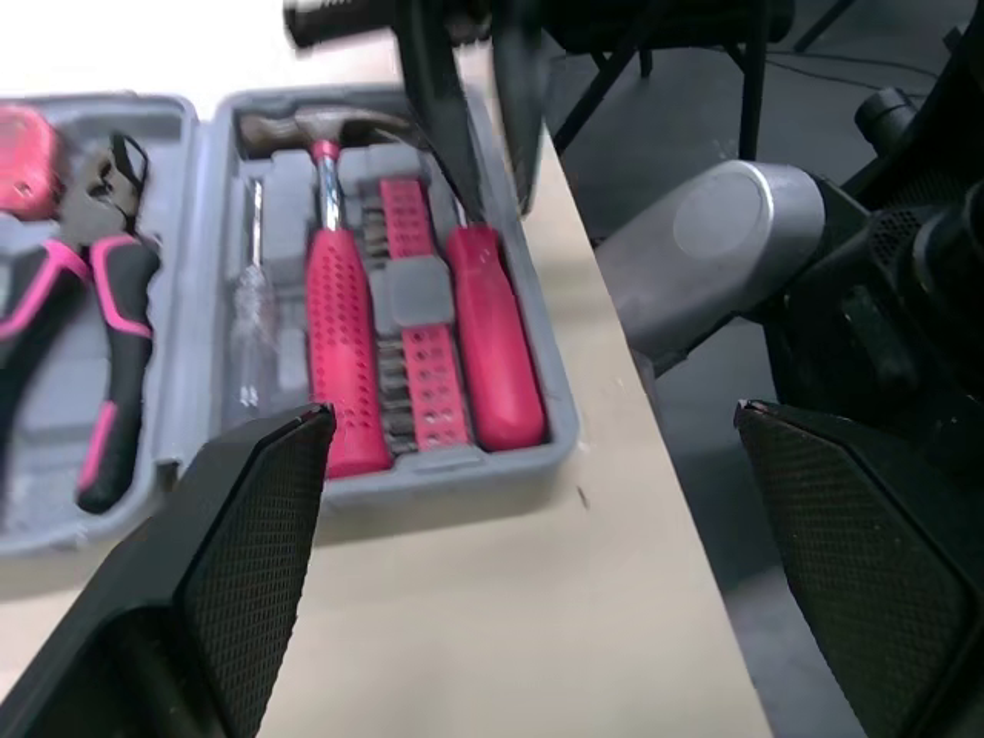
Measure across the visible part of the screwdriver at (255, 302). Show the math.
Actual size ≈ 1.4 cm
Edge pixels: (234, 302), (274, 302)
Size in pixels = 274 − 234 = 40 px
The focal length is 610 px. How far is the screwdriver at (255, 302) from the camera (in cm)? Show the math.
Depth = focal length × actual size / size in pixels = 610 × 1.4 / 40 = 21.4 cm
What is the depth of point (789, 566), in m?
0.087
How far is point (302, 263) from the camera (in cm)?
23.3
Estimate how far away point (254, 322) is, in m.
0.214
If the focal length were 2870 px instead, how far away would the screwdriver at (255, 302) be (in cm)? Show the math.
Depth = focal length × actual size / size in pixels = 2870 × 1.4 / 40 = 100.4 cm
